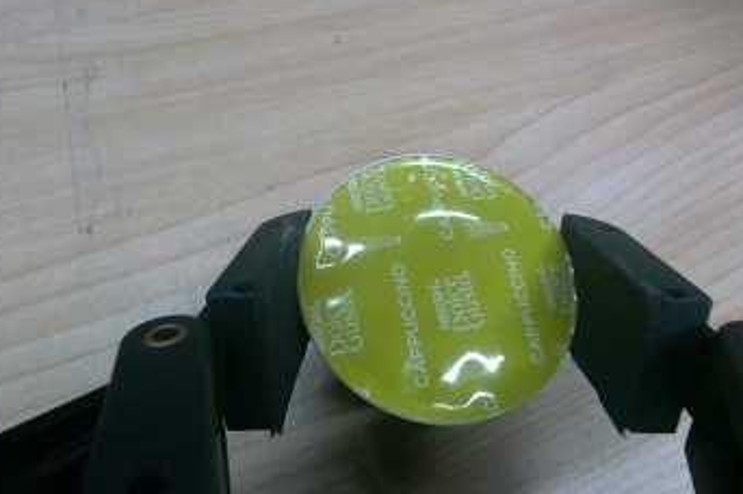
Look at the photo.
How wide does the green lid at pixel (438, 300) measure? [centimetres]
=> about 4.8 cm
